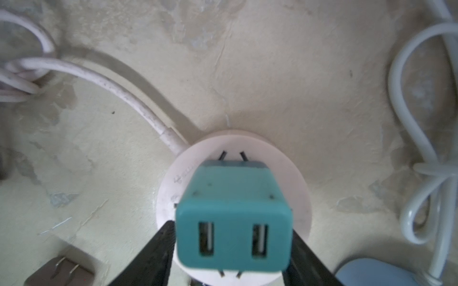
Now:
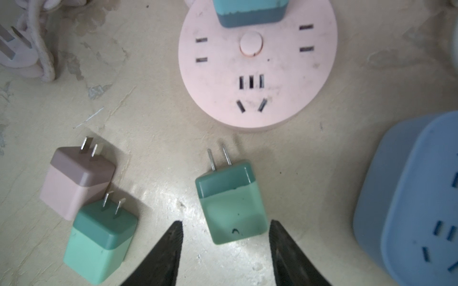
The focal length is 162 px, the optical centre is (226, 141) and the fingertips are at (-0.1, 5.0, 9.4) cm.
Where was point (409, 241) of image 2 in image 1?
out of view
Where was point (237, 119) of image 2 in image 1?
[217, 280]
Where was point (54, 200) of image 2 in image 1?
out of view
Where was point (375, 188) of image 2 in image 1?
out of view
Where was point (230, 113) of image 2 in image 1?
[210, 275]
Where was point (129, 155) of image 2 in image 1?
[107, 264]
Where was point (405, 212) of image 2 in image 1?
out of view
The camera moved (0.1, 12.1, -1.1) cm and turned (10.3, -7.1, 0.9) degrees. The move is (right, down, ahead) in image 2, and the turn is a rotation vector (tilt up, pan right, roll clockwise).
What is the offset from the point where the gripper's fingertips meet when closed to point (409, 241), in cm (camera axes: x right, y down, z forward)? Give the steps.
Same point in image 1: out of view, so can't triangulate
Estimated depth ~ 8.5 cm
Right of the camera ~ 9.6 cm
Down from the camera ~ 4.9 cm
From the fingertips = (right, down, depth) - fingertips = (9.6, 4.9, 8.5) - (-0.1, 5.0, 9.4) = (9.7, -0.1, -0.9) cm
Would closing now pinch that exact spot? no
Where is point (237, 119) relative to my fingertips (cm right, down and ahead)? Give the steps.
Same point in image 1: (217, 280)
Lens distortion: small
Without the rotation = (217, 280) rotated by (-10.3, 7.1, -0.9) degrees = (240, 341)
Disparity in y = 341 - 119 = 222 px
Pixels from centre = 341 - 141 = 200 px
Depth = (focal length * move down - pixels from centre * move ahead) / disparity = (162 * 12.1 - 200 * (-1.1)) / 222 = (1960.2 - (-220)) / 222 = 2180.2 / 222 = 9.8 cm
Right of the camera = (x - centre x) * depth / focal length = (237 - 226) * 9.8 / 162 = 0.7 cm
Down from the camera = (y - centre y) * depth / focal length = (119 - 141) * 9.8 / 162 = -1.3 cm
From the fingertips = (right, down, depth) - fingertips = (0.7, -1.3, 9.8) - (-0.1, 5.0, 9.4) = (0.8, -6.3, 0.4) cm
Would closing now pinch that exact spot? no
